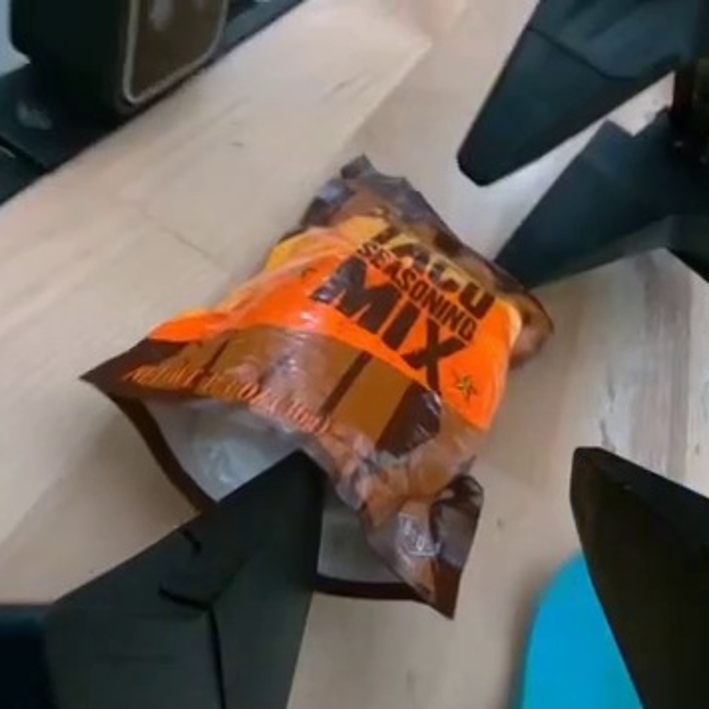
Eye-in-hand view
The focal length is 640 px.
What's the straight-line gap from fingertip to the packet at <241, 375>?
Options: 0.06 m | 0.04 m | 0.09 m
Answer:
0.04 m
